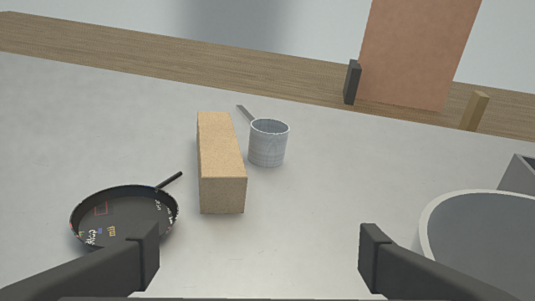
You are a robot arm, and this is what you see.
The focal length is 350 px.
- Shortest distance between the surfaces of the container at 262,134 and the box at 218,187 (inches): 0.7
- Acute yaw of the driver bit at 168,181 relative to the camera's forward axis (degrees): 23
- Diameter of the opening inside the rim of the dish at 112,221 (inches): 3.0
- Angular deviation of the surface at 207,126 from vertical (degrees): 90
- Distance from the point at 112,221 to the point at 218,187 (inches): 3.4
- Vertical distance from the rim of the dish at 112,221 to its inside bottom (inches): 0.4
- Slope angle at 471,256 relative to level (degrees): 78
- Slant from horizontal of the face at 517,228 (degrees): 84
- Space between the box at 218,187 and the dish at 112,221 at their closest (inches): 0.7
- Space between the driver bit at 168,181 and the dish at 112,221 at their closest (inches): 0.5
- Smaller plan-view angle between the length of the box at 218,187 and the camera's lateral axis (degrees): 78
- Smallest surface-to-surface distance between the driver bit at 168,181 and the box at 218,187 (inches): 0.6
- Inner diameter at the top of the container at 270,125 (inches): 1.6
